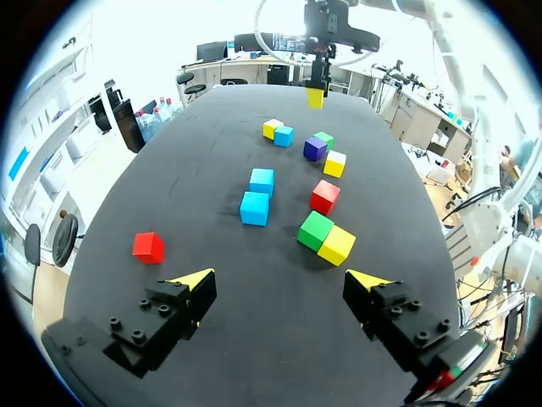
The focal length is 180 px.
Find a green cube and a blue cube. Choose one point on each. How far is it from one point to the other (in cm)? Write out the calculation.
Green cube: pixel (315, 229), depth ≈ 19.5 cm
Blue cube: pixel (255, 203), depth ≈ 21.1 cm
Difference across the image ≈ 7.4 cm
Depth difference = 21.1 − 19.5 = 1.6 cm
Straight-line distance = √(difference across the image² + depth difference²) = √(7.4² + 1.6²) = 7.6 cm
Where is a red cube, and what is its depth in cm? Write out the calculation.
Location: (324, 197)
Edges: (312, 192), (334, 203)
Apparent span = √((334 − 312)² + (203 − 192)²) = 25 px
Actual span ≈ 3.2 cm
Distance from the camera = focal length × actual span / apparent span = 180 × 3.2 / 25 = 23.0 cm
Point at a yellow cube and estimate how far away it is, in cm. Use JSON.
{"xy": [335, 161], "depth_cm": 27.0}
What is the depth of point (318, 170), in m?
0.299
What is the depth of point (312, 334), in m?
0.149
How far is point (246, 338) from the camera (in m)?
0.144
